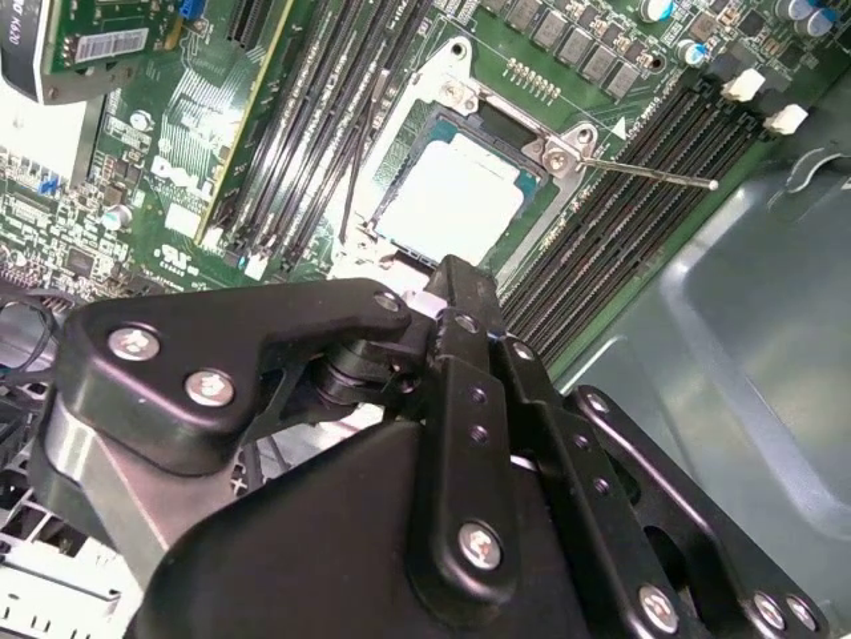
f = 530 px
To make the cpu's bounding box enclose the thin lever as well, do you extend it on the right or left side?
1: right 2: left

1: right

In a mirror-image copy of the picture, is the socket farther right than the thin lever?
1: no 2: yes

2: yes

